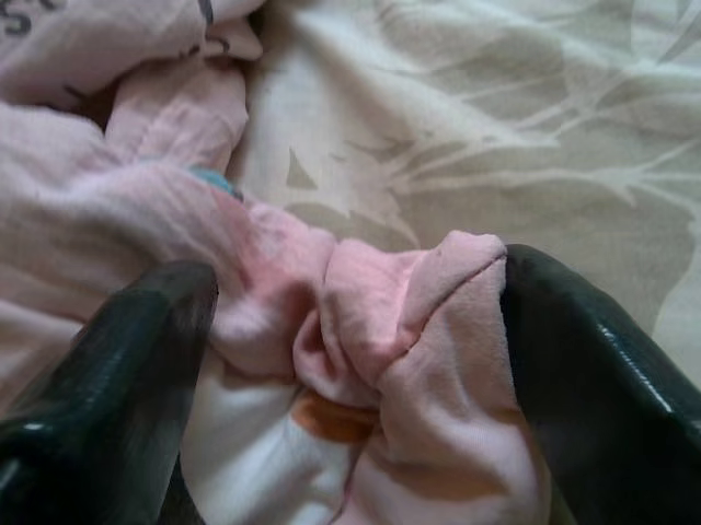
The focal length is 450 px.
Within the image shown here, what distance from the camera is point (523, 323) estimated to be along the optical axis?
0.282 feet

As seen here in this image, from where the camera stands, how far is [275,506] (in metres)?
0.097

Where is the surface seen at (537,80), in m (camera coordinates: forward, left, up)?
(0.132, -0.059, 0.054)

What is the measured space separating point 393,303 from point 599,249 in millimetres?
51

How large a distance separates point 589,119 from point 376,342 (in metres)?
0.088

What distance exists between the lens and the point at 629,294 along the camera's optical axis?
0.095 metres

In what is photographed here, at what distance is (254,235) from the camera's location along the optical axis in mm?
109

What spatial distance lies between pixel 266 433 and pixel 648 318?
0.286 feet

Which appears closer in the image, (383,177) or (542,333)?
(542,333)

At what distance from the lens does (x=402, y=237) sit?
0.427 ft

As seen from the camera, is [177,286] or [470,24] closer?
[177,286]

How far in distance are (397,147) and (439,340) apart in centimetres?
7.7

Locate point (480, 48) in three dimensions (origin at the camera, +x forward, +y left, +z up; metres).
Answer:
(0.145, -0.046, 0.070)

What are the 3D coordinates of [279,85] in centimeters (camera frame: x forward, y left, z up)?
(17.5, 2.6, 6.9)

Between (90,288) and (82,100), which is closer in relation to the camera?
(90,288)

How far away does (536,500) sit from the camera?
81mm

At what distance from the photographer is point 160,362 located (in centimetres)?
6.7

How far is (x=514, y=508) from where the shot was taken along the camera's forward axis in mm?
82

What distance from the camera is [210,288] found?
9.5cm

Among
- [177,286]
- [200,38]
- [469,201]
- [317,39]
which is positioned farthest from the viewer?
[317,39]

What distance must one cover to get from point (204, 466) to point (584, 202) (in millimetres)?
110

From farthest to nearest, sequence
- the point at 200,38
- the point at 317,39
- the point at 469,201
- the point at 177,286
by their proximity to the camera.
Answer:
the point at 317,39
the point at 200,38
the point at 469,201
the point at 177,286

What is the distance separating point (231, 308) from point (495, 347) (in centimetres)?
5.8
